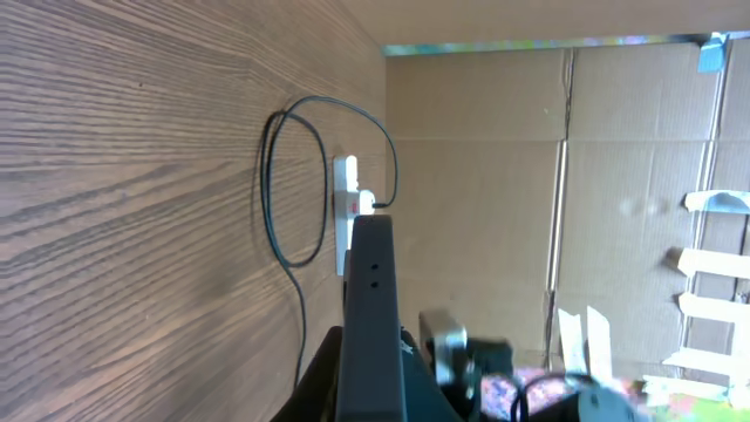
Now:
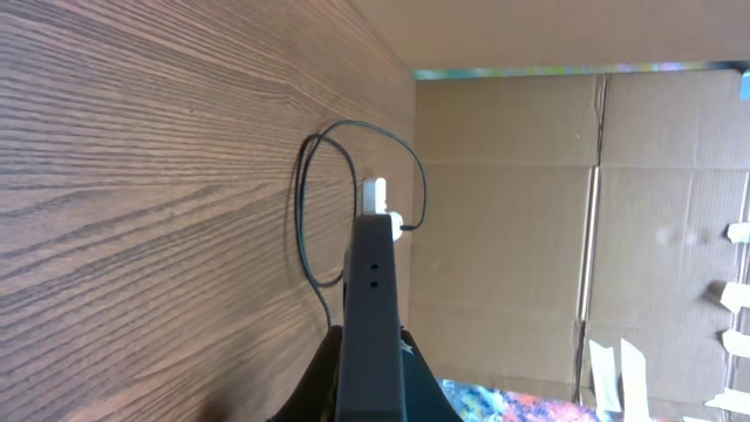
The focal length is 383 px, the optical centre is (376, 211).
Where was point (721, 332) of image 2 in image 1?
[677, 295]
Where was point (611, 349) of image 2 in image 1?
[578, 317]
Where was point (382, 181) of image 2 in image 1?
[353, 159]
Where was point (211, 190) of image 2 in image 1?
[168, 170]
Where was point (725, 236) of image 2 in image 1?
[683, 205]
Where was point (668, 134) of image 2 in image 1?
[632, 107]
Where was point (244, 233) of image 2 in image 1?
[207, 215]
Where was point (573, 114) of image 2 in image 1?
[542, 88]
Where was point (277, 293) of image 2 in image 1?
[246, 275]
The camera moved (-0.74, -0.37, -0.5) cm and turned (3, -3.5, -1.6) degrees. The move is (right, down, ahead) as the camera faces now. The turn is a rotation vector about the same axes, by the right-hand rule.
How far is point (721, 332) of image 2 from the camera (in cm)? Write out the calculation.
Match in image 1: (677, 295)
Lens distortion: small
Without the rotation = (677, 295) rotated by (-3, 3.5, 1.6) degrees = (719, 331)
Parallax in x = 719 − 721 = -2 px, too small to triangulate
Estimated depth ≈ 83.6 cm
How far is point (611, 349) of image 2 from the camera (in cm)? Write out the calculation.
Match in image 1: (578, 317)
Lens distortion: small
Without the rotation = (578, 317) rotated by (-3, 3.5, 1.6) degrees = (609, 349)
Parallax in x = 609 − 611 = -2 px, too small to triangulate
Estimated depth ≈ 91.0 cm
